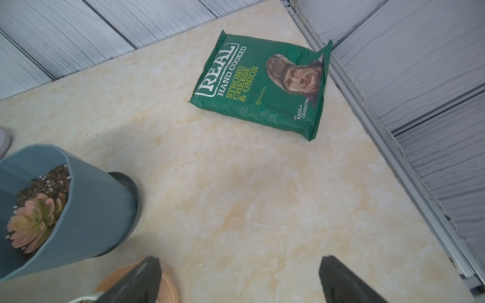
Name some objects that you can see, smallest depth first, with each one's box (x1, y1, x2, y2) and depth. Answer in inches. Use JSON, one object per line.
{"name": "grey plastic object", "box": [0, 144, 138, 282], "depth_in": 8.1}
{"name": "grey plastic object", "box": [95, 172, 142, 257], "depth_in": 11.7}
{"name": "green crisp packet", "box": [190, 31, 333, 141], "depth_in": 12.3}

